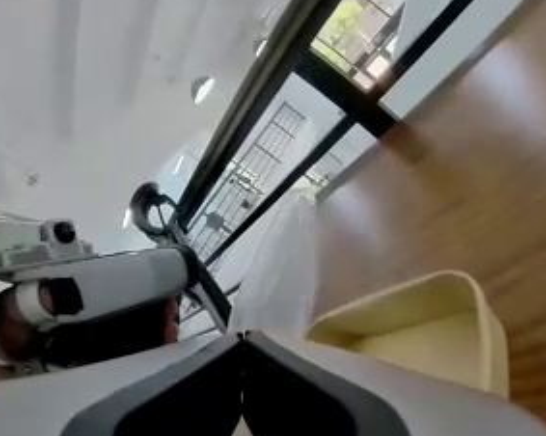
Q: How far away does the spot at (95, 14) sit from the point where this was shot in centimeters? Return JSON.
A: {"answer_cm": 305}
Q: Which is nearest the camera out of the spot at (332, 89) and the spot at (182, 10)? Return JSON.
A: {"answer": "spot at (332, 89)"}
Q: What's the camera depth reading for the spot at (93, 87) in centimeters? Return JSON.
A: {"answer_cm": 416}
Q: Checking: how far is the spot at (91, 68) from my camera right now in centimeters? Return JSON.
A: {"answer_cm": 380}
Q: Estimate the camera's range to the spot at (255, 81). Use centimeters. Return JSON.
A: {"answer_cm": 62}
